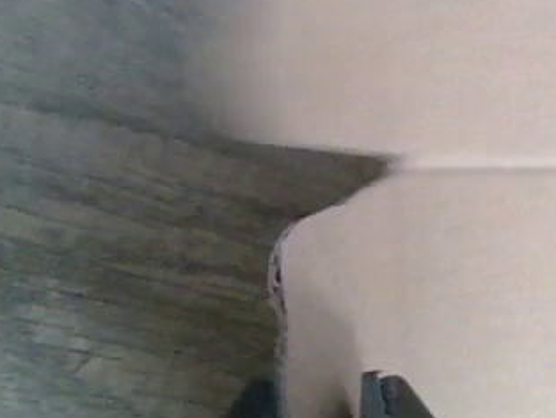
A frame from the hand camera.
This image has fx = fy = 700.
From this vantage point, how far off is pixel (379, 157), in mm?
around 216 millimetres

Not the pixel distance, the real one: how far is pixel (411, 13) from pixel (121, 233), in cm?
around 11.9 centimetres

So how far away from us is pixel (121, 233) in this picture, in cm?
around 17.9 centimetres

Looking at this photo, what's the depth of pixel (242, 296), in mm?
around 191 millimetres

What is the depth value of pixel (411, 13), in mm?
around 225 millimetres

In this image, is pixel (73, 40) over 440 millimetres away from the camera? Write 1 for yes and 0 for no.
0

